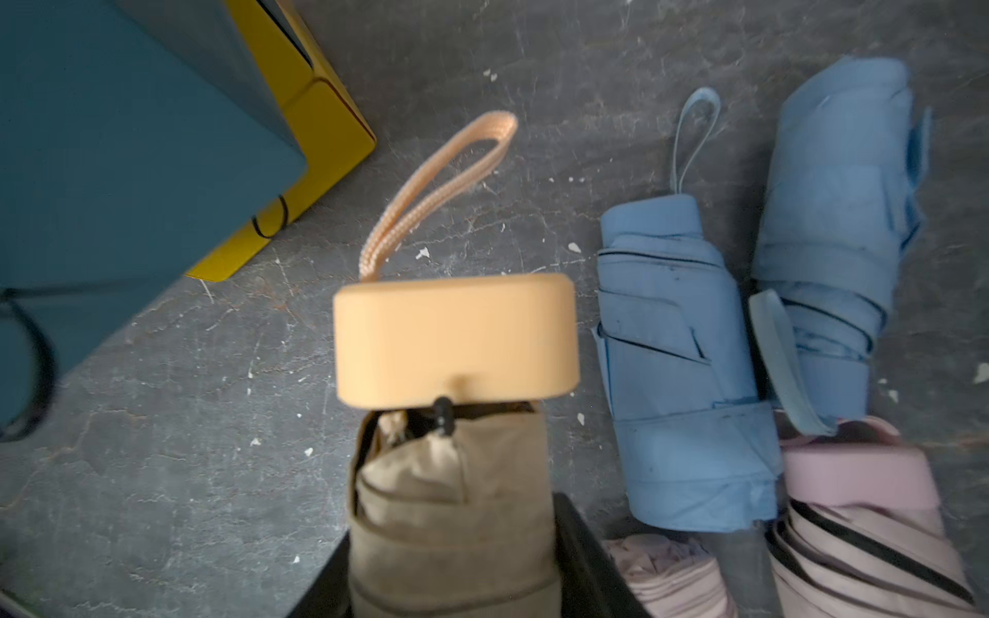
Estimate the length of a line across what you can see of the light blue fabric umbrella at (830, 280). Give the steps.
Physical size ≈ 16.4 cm
Edge pixels: (803, 432), (871, 59)
Size in the image = √((871 - 803)² + (432 - 59)²) = 379 px
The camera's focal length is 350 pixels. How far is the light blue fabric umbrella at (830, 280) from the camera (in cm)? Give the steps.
Distance from the camera = focal length · physical size / size in the image = 350 · 16.4 / 379 = 15.1 cm
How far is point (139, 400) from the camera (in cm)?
32.2
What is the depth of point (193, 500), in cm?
28.9
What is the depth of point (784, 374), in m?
0.151
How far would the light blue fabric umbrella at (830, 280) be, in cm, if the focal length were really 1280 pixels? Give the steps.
Distance from the camera = focal length · physical size / size in the image = 1280 · 16.4 / 379 = 55.4 cm
